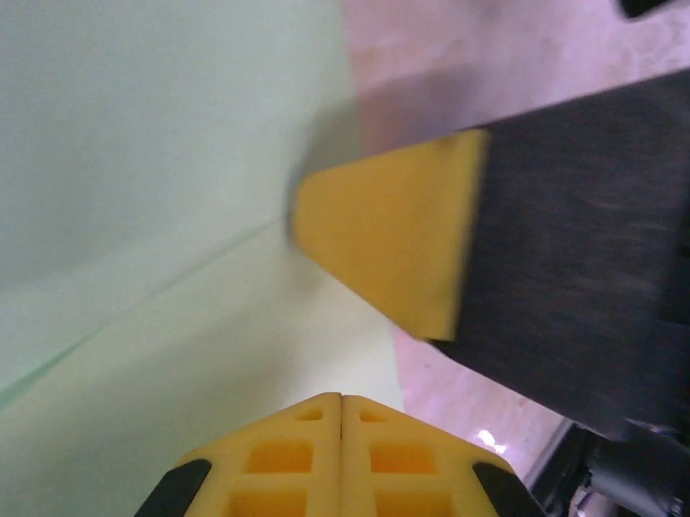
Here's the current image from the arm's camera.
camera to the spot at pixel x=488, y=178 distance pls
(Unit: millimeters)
61 millimetres

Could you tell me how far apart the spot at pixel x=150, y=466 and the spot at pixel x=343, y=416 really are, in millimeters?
38 millimetres

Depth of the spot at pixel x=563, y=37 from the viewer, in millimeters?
163 millimetres

